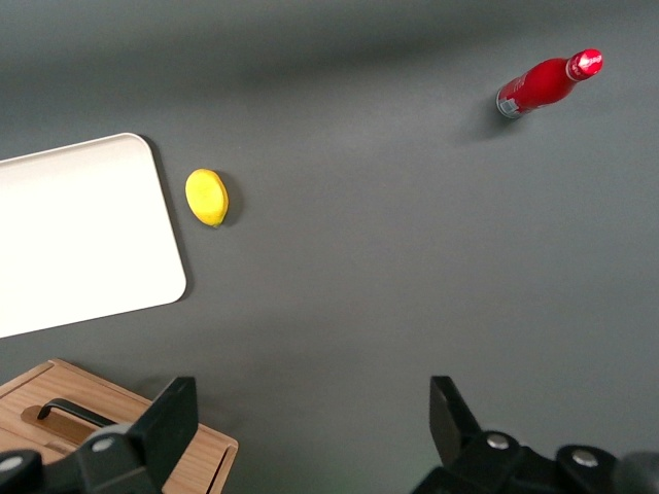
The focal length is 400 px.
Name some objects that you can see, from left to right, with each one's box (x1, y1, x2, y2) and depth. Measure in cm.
- white tray: [0, 134, 186, 338], 61.9 cm
- wooden box: [0, 360, 238, 494], 58.6 cm
- yellow lemon: [185, 169, 229, 227], 57.3 cm
- red bottle: [496, 48, 603, 118], 43.2 cm

